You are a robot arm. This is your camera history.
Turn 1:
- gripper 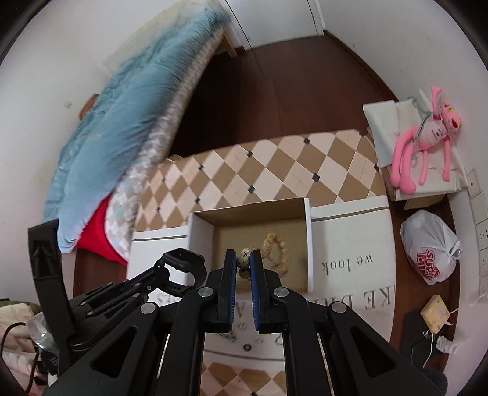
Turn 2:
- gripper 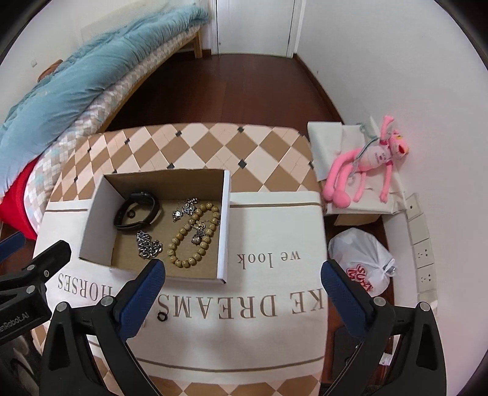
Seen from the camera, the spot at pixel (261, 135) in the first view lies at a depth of 0.992 meters.
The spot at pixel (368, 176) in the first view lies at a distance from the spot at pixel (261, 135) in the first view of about 0.809 meters.
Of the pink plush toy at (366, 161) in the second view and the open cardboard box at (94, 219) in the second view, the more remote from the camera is the pink plush toy.
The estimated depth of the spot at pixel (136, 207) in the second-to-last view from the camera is 0.507 meters.
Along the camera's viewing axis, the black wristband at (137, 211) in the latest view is 0.257 meters out.
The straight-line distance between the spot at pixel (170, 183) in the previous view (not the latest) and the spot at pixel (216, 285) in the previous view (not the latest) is 0.411 meters.
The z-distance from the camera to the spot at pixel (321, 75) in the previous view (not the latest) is 1.013 meters.
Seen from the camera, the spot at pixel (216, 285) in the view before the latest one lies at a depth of 0.087 meters.
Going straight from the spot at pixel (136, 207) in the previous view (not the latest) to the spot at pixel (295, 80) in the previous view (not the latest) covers 1.279 meters.
